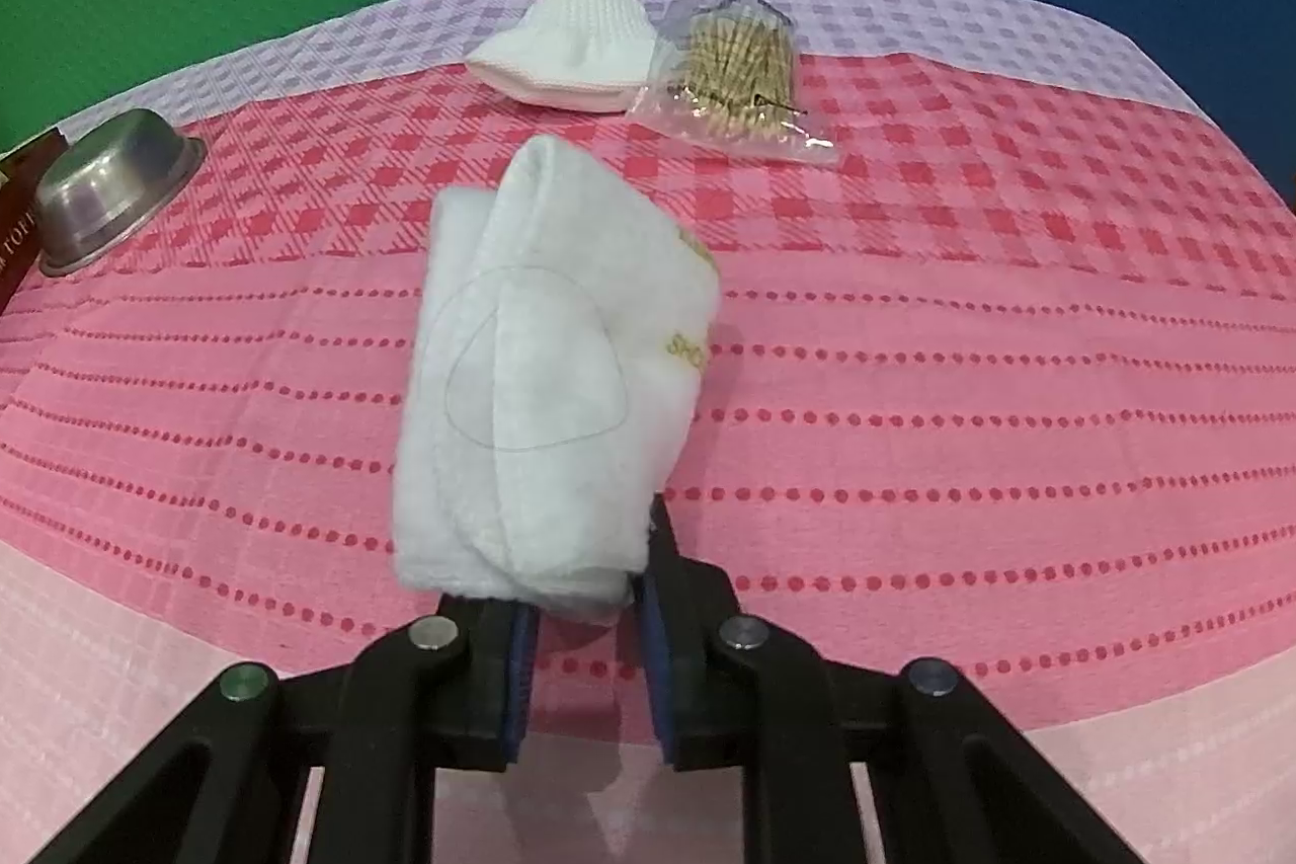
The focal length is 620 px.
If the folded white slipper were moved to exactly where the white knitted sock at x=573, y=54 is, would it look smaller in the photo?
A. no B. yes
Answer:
B
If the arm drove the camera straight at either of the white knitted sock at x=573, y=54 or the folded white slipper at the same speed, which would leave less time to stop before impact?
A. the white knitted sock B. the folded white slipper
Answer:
B
